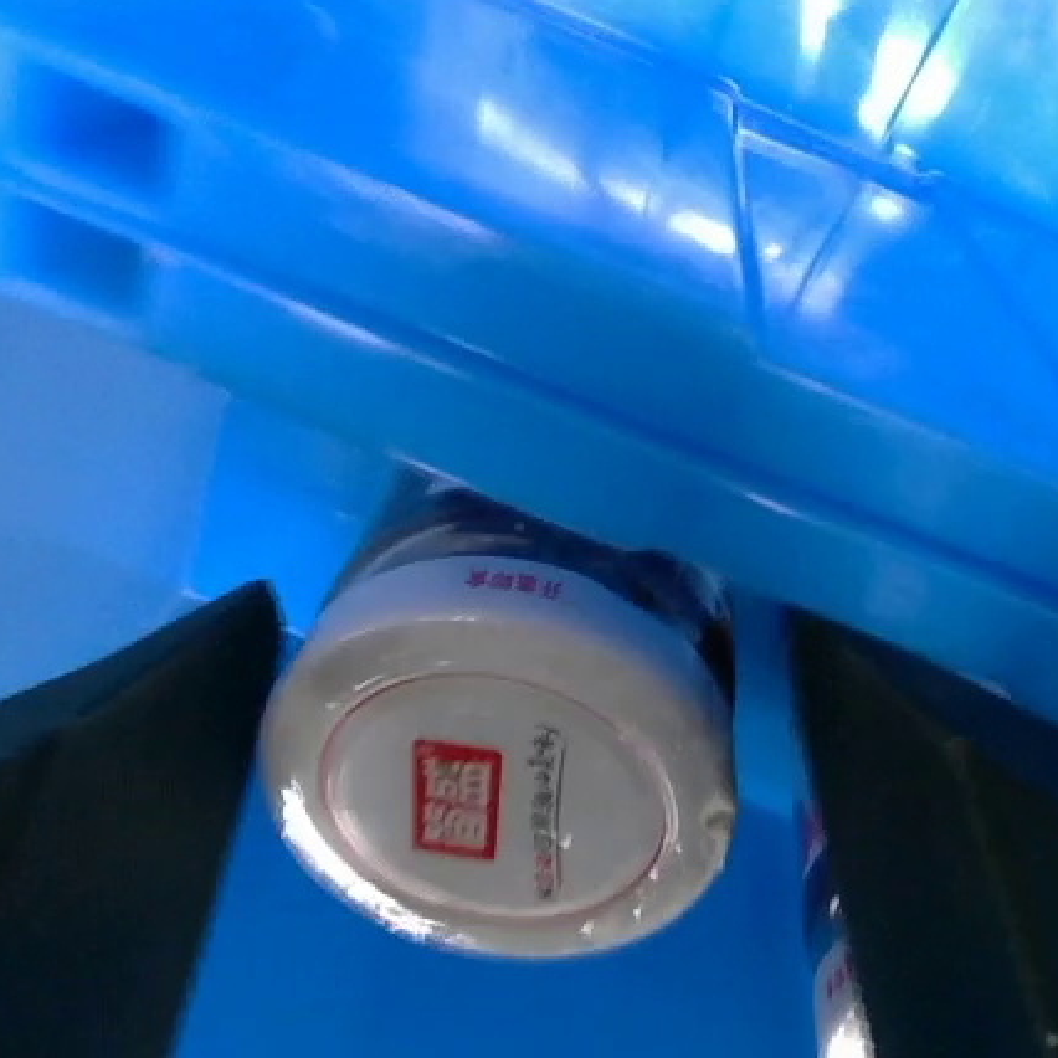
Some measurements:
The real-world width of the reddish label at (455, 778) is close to 1.1 cm.
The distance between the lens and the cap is 11.9 cm.
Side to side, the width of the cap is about 6.0 cm.
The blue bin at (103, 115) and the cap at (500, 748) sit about 8.0 cm from each other.
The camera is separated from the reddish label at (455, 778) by 12.3 cm.
